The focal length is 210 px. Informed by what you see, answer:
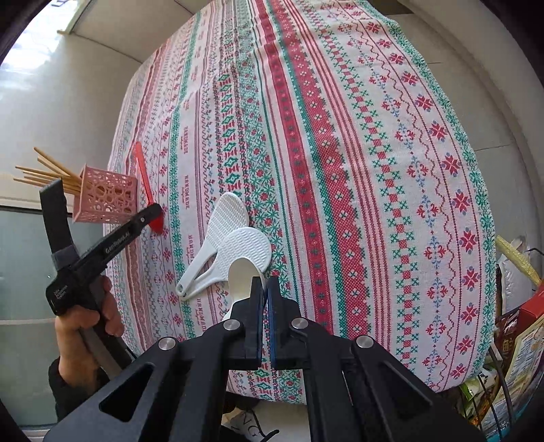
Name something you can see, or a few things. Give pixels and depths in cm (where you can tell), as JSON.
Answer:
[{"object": "cross-stitch-patterned tablecloth", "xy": [340, 176], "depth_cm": 15.2}, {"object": "white spoon", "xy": [241, 272]}, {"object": "wire basket", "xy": [503, 391]}]

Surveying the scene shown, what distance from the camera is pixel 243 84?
7.96 inches

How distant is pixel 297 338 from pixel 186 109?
0.299 metres

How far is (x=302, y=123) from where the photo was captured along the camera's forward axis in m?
0.167

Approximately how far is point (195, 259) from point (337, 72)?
0.242 m

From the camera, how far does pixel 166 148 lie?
262 mm

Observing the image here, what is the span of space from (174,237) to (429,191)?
266 mm

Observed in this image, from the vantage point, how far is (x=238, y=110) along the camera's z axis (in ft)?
0.661

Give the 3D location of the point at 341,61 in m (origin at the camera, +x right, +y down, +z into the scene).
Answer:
(0.075, -0.166, 0.146)

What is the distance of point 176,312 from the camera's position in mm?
238

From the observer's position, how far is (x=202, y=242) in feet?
0.709

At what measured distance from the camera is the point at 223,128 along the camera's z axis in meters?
0.211

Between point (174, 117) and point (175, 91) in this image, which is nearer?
point (174, 117)

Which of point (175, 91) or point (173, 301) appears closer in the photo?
point (173, 301)

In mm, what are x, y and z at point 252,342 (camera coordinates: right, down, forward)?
(-5, 43, 70)

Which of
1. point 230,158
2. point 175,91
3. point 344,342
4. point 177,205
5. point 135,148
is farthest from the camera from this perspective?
point 135,148

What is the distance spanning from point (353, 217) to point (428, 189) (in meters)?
0.065

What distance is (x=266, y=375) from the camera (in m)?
0.175
